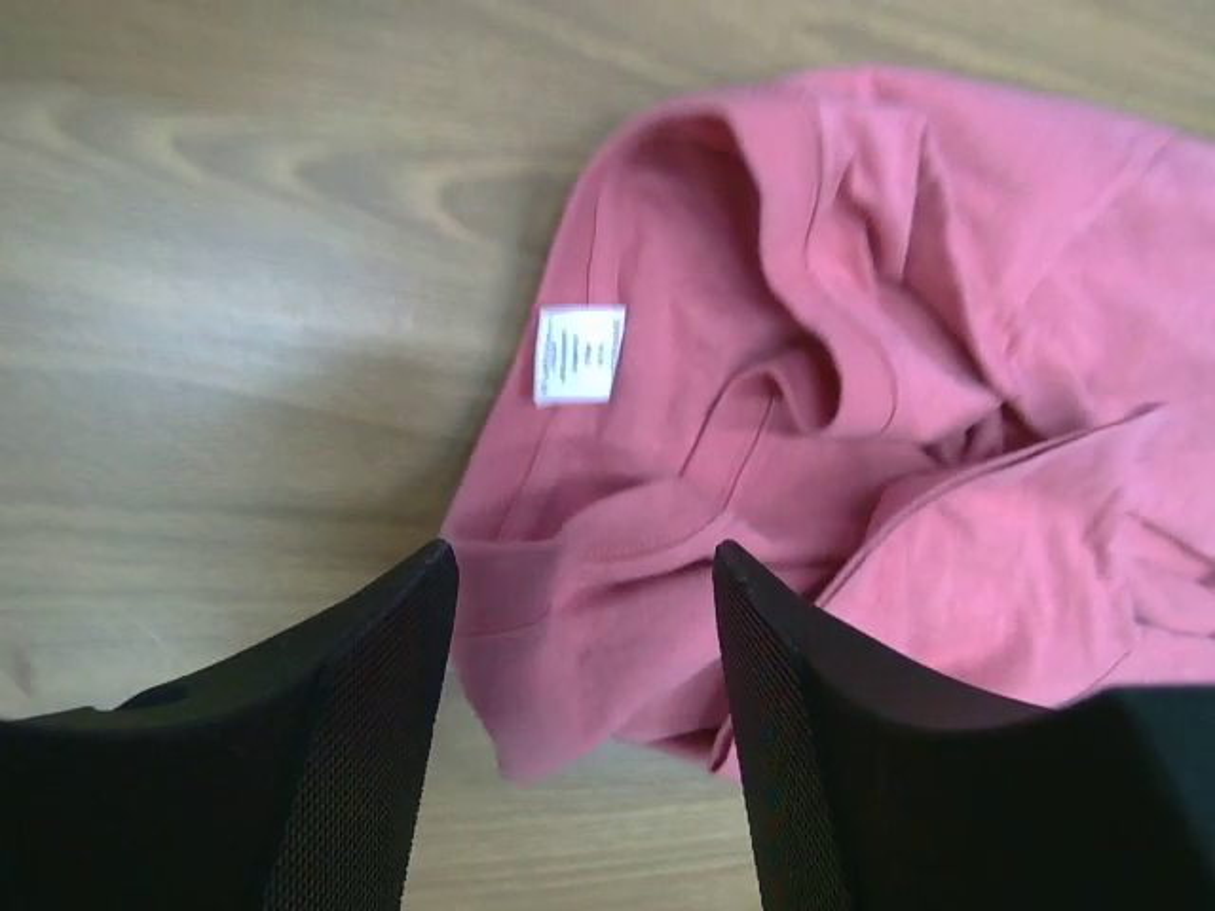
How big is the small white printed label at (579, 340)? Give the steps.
Physical size ~ 2.6 cm
Opposite edges: (579, 306), (579, 401)
Size in the image = 401 - 306 = 95 px
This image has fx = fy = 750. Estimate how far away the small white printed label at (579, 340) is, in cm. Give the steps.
Depth = focal length * physical size / size in the image = 750 * 2.6 / 95 = 20.5 cm
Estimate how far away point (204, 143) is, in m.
0.180
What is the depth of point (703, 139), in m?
0.198
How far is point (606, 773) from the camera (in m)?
0.233
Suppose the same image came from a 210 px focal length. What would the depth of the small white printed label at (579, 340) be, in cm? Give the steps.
Depth = focal length * physical size / size in the image = 210 * 2.6 / 95 = 5.7 cm
